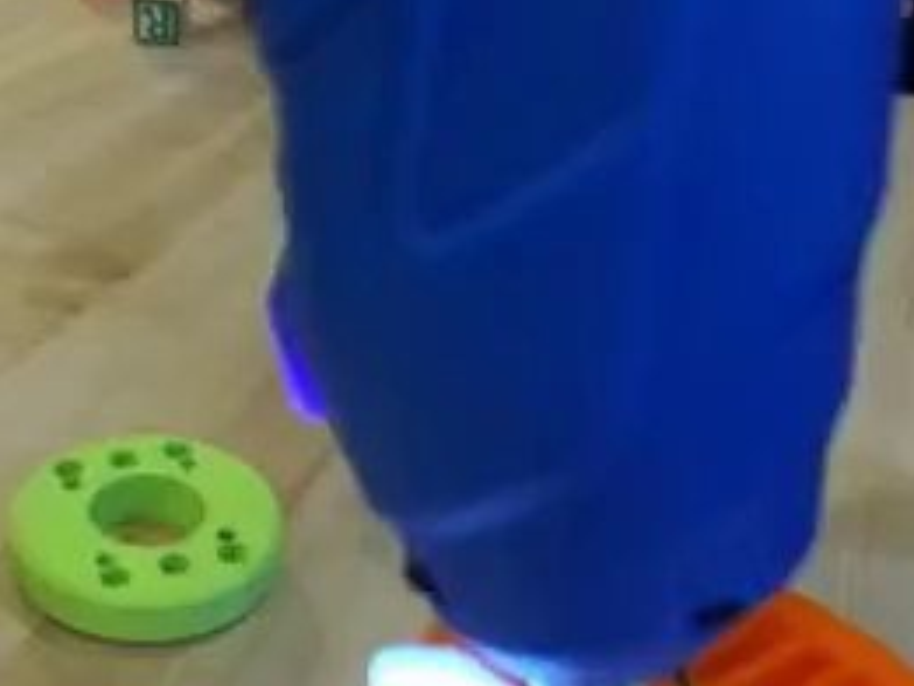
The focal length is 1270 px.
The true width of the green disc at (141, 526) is 9 cm.
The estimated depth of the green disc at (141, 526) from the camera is 43 cm.
